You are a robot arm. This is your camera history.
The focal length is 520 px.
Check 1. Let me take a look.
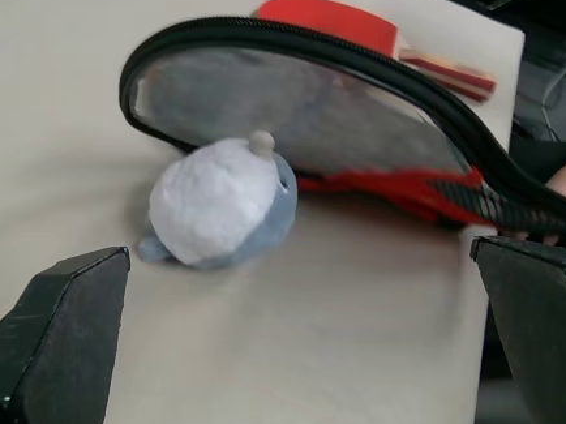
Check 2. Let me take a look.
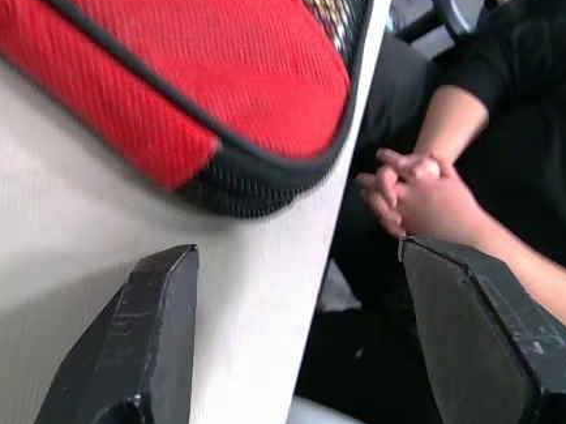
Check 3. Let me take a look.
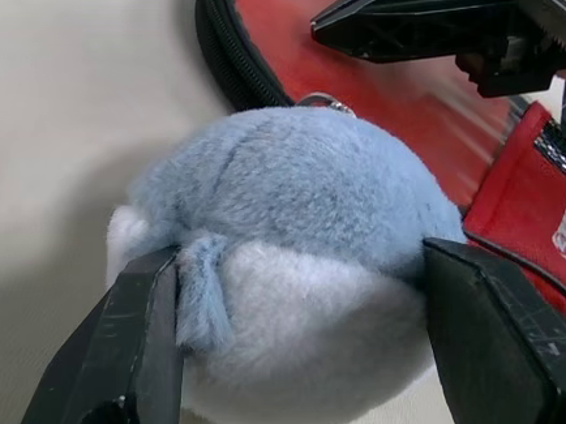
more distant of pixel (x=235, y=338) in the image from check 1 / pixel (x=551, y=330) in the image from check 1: pixel (x=235, y=338) in the image from check 1
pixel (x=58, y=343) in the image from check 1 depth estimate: 7 cm
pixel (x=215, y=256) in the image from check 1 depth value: 24 cm
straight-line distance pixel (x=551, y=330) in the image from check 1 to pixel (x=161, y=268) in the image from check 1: 21 cm
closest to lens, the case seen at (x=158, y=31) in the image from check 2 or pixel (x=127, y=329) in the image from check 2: pixel (x=127, y=329) in the image from check 2
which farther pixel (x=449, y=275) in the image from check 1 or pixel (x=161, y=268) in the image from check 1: pixel (x=449, y=275) in the image from check 1
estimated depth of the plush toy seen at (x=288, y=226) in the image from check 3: 9 cm
